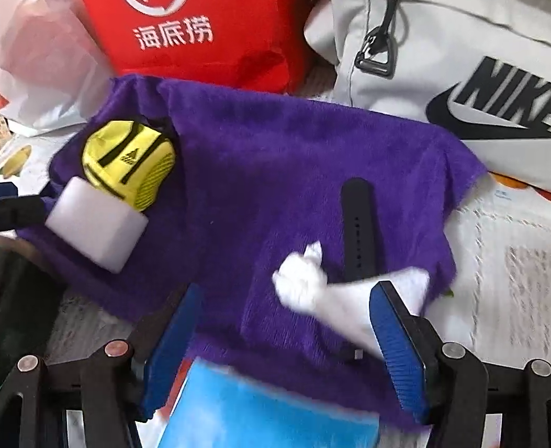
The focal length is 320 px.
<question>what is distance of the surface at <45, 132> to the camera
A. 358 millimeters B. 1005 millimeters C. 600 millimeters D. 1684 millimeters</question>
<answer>A</answer>
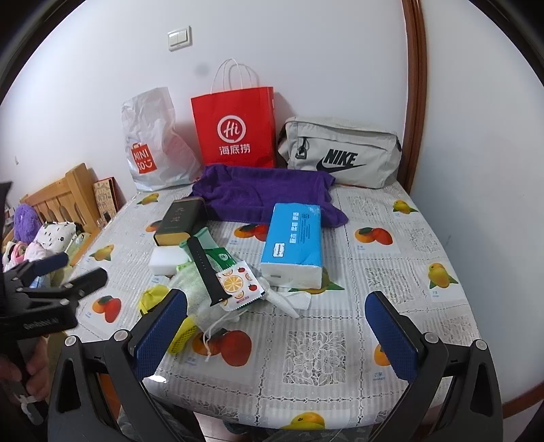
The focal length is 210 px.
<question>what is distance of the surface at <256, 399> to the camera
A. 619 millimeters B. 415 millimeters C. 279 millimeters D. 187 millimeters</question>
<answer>D</answer>
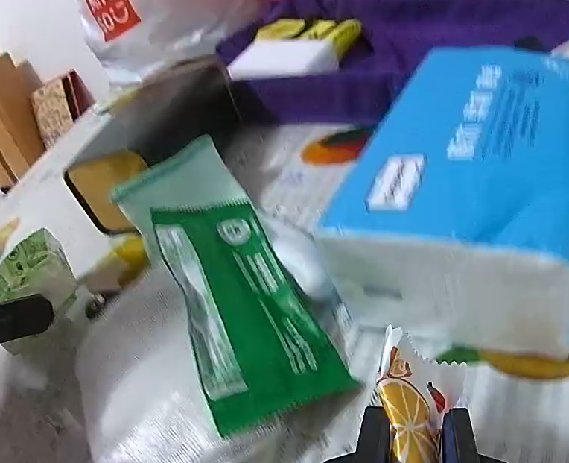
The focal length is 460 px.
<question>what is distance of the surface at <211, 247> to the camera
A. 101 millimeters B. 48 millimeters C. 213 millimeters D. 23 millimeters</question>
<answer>C</answer>
